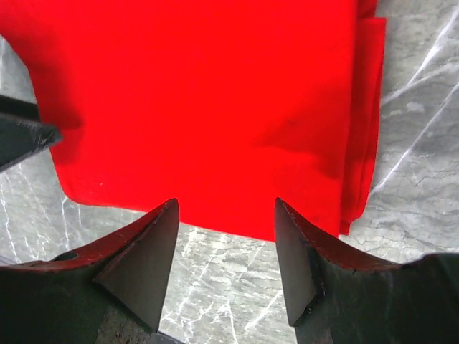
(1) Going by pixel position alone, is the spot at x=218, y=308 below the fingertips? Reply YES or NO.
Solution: YES
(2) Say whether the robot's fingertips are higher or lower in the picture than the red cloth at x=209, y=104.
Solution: lower
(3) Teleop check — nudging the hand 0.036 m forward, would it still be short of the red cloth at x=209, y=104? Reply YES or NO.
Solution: YES
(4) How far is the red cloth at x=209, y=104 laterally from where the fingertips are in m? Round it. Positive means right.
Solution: -0.01
